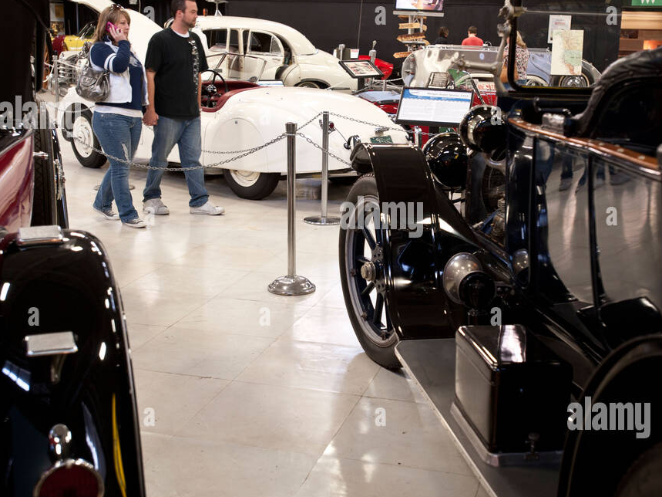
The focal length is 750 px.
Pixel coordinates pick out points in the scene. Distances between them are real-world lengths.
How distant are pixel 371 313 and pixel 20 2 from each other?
7.01ft

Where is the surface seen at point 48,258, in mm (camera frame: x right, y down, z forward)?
(-688, 26, 1892)

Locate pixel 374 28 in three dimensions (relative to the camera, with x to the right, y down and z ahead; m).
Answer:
(1.12, -5.54, 18.92)

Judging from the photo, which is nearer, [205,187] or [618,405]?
[618,405]

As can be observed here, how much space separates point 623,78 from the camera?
6.56 feet

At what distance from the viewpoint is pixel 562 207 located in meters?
2.36

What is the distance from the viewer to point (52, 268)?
1868mm

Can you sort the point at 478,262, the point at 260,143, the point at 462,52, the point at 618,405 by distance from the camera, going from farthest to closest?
the point at 462,52, the point at 260,143, the point at 478,262, the point at 618,405

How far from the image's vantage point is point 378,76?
14749 mm

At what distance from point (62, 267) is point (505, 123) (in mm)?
1804

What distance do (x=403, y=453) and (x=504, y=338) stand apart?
84cm

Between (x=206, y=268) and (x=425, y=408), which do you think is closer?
(x=425, y=408)

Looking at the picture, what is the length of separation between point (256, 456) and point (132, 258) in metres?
3.05

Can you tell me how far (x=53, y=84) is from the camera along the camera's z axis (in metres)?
10.6

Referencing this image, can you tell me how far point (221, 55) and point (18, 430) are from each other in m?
12.5

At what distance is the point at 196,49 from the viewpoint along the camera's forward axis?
6687mm

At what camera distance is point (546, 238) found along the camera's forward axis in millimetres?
2511

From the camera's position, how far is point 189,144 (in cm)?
685

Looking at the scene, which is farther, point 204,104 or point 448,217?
point 204,104

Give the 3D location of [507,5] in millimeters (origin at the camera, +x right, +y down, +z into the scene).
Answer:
(710, -974, 2984)

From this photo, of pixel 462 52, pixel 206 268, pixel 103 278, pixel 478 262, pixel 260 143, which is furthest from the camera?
pixel 462 52

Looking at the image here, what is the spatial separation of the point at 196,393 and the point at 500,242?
5.03 feet

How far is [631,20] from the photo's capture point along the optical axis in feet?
14.6
